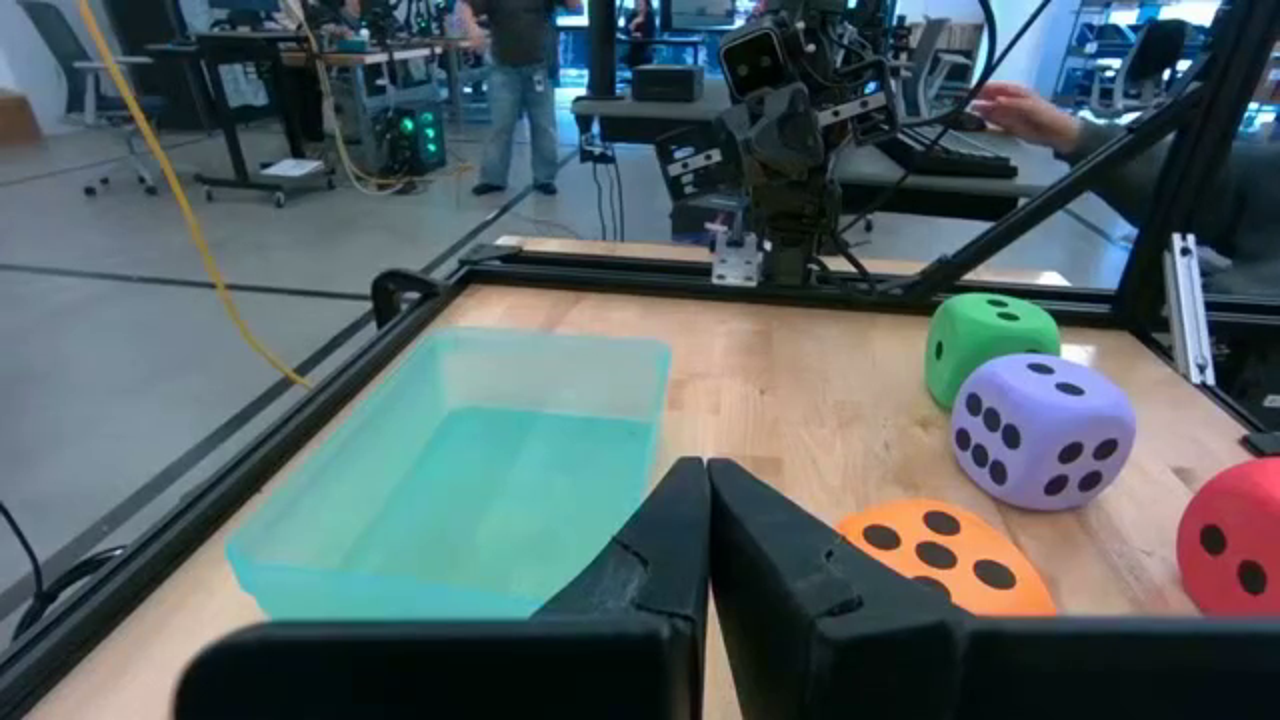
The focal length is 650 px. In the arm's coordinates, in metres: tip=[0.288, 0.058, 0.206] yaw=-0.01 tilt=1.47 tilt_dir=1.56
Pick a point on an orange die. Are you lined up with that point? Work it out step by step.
Orange die: at (935, 543)
Where the gripper would land, going straight down: below the image
Gap right in the image ~ 0.117 m
Gap up in the image ~ 0.130 m
Image right, in the arm's axes = (cos(yaw), sin(yaw)) = (cos(-0.01), sin(-0.01)) = (1.000, -0.010)
Image up, in the arm's axes = (-sin(yaw), cos(yaw)) = (0.010, 1.000)
Move = gap right * image right + gap up * image up = 0.117 * (1.000, -0.010) + 0.130 * (0.010, 1.000) = (0.118, 0.129) m
Target = tip + move = (0.288, 0.058) + (0.118, 0.129) = (0.406, 0.187) m
Length of the move = sqrt(0.118**2 + 0.129**2) = 0.175 m
Lined up (within 0.02 m)? 0.175 >= 0.02, so no
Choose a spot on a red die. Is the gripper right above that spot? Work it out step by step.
Red die: at (1229, 529)
Where the gripper would land, going straight down: below the image
Gap right in the image ~ 0.289 m
Gap up in the image ~ 0.170 m
Image right, in the arm's axes = (cos(yaw), sin(yaw)) = (cos(-0.01), sin(-0.01)) = (1.000, -0.010)
Image up, in the arm's axes = (-sin(yaw), cos(yaw)) = (0.010, 1.000)
Move = gap right * image right + gap up * image up = 0.289 * (1.000, -0.010) + 0.170 * (0.010, 1.000) = (0.291, 0.167) m
Target = tip + move = (0.288, 0.058) + (0.291, 0.167) = (0.579, 0.225) m
Length of the move = sqrt(0.291**2 + 0.167**2) = 0.336 m
Lined up (within 0.02 m)? 0.336 >= 0.02, so no
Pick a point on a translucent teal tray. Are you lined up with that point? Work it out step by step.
Translucent teal tray: at (461, 499)
Where the gripper would land, going straight down: below the image
Gap right in the image ~ -0.131 m
Gap up in the image ~ 0.252 m
Image right, in the arm's axes = (cos(yaw), sin(yaw)) = (cos(-0.01), sin(-0.01)) = (1.000, -0.010)
Image up, in the arm's axes = (-sin(yaw), cos(yaw)) = (0.010, 1.000)
Move = gap right * image right + gap up * image up = -0.131 * (1.000, -0.010) + 0.252 * (0.010, 1.000) = (-0.128, 0.253) m
Target = tip + move = (0.288, 0.058) + (-0.128, 0.253) = (0.160, 0.311) m
Length of the move = sqrt((-0.128)**2 + 0.253**2) = 0.284 m
Lined up (within 0.02 m)? 0.284 >= 0.02, so no
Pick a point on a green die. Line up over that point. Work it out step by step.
Green die: at (989, 327)
Where the gripper would land, going straight down: below the image
Gap right in the image ~ 0.246 m
Gap up in the image ~ 0.355 m
Image right, in the arm's axes = (cos(yaw), sin(yaw)) = (cos(-0.01), sin(-0.01)) = (1.000, -0.010)
Image up, in the arm's axes = (-sin(yaw), cos(yaw)) = (0.010, 1.000)
Move = gap right * image right + gap up * image up = 0.246 * (1.000, -0.010) + 0.355 * (0.010, 1.000) = (0.250, 0.353) m
Target = tip + move = (0.288, 0.058) + (0.250, 0.353) = (0.538, 0.411) m
Length of the move = sqrt(0.250**2 + 0.353**2) = 0.433 m
Lined up to begin with (within 0.02 m)? 0.433 >= 0.02, so no
